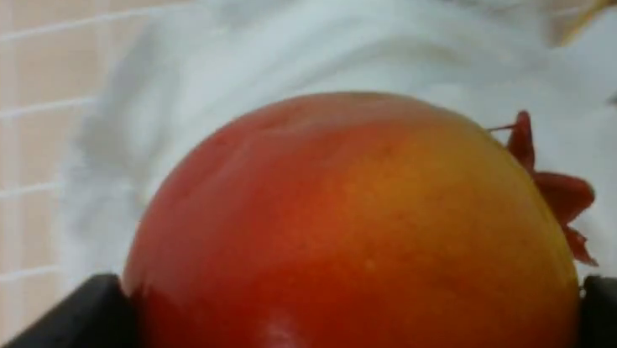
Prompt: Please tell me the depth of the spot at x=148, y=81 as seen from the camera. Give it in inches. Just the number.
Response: 14.1

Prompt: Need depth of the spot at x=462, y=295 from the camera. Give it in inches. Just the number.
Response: 3.7

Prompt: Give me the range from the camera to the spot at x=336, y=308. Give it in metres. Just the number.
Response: 0.092

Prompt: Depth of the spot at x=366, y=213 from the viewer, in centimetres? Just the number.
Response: 9.6

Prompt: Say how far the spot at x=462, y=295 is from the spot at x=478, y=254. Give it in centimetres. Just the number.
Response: 0.6

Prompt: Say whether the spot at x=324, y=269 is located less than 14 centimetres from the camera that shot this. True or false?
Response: true

